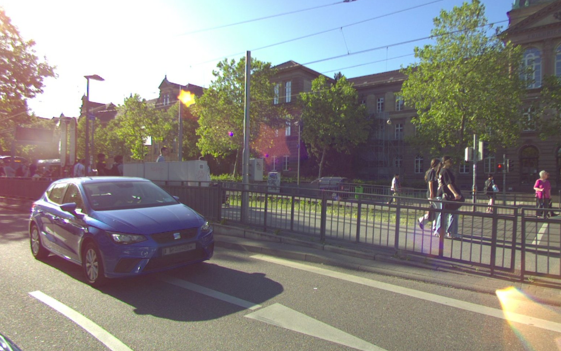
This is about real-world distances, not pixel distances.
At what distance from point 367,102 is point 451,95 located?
35.8 metres

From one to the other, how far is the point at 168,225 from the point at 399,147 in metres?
52.0

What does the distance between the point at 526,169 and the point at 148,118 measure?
162ft

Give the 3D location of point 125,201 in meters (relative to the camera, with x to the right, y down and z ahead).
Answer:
(-2.94, 0.48, 7.08)

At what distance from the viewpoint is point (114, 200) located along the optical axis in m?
6.95

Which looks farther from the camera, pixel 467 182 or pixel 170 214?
pixel 467 182

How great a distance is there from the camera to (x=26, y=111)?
56870mm

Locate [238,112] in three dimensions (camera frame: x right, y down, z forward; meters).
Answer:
(-5.21, -7.77, 46.24)

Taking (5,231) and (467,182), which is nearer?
(5,231)

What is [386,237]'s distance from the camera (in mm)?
7606

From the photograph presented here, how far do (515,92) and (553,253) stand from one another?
20.6 metres

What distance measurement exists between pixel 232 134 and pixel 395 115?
2713cm

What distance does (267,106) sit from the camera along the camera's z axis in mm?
43883

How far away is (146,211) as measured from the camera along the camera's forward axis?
230 inches

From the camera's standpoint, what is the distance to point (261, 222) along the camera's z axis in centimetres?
900

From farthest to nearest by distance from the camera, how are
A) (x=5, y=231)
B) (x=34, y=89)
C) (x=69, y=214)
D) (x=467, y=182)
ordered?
(x=467, y=182) > (x=34, y=89) > (x=5, y=231) > (x=69, y=214)

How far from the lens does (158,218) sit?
5.55 metres

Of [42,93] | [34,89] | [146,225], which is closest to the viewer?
[146,225]

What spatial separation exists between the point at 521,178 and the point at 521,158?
2.28 meters

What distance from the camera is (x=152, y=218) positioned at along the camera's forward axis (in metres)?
5.57

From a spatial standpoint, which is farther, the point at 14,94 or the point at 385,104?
the point at 385,104

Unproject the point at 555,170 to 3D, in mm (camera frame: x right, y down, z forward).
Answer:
(30169, -583, 38141)

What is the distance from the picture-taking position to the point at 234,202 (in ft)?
26.7
